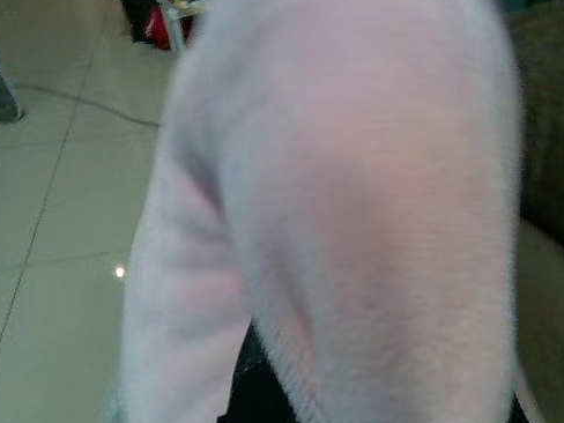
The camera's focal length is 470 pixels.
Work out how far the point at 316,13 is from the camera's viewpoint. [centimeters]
7.3
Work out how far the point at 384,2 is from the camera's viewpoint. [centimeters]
7.1
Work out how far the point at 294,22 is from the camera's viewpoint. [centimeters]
7.5
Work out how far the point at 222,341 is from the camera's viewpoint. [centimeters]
10.5
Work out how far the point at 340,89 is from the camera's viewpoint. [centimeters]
6.6
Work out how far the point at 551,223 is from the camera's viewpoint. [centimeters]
67.3
